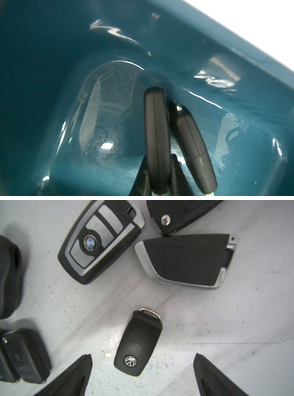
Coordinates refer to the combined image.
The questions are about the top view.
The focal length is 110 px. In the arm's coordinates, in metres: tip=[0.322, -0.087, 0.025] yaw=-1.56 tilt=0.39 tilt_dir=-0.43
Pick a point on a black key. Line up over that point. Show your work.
Black key: at (156, 133)
Spot straight below the gripper: (159, 159)
Offset right in the image ≈ -0.007 m
Offset up in the image ≈ 0.033 m
Image right, in the arm's axes = (cos(yaw), sin(yaw)) = (cos(-1.56), sin(-1.56)) = (0.011, -1.000)
Image up, in the arm's axes = (-sin(yaw), cos(yaw)) = (1.000, 0.011)
Move = offset right × image right + offset up × image up = -0.007 × (0.011, -1.000) + 0.033 × (1.000, 0.011) = (0.033, 0.007) m
Goal = tip + move = (0.322, -0.087) + (0.033, 0.007) = (0.355, -0.080) m
Distance to move = √(0.033² + 0.007²) = 0.034 m
Lined up before the move (within 0.02 m)? 0.034 ≥ 0.02, so no
